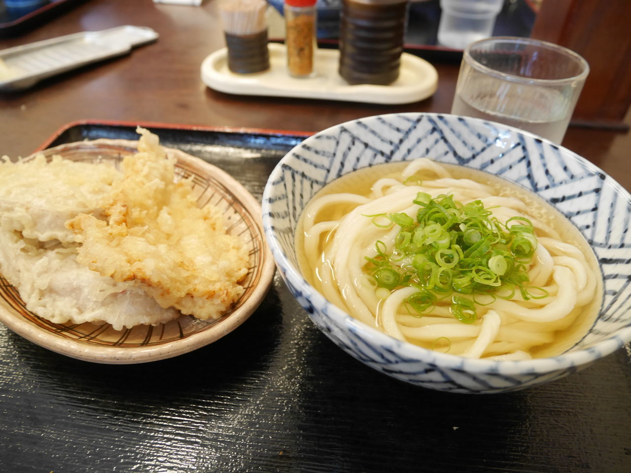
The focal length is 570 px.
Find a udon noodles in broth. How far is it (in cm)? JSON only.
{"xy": [450, 261], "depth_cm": 24.1}
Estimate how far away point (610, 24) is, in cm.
38.2
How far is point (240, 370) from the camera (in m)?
0.251
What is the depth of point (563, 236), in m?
0.274
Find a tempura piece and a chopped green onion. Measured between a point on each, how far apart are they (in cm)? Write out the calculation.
Tempura piece: at (163, 237), depth ≈ 28.1 cm
Chopped green onion: at (454, 256), depth ≈ 24.1 cm
Gap across the image ≈ 13.5 cm
Depth gap = 28.1 - 24.1 = 4.0 cm
Straight-line distance = √(gap across the image² + depth gap²) = √(13.5² + 4.0²) = 14.1 cm
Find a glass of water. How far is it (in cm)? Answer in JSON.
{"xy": [520, 84], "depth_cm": 33.1}
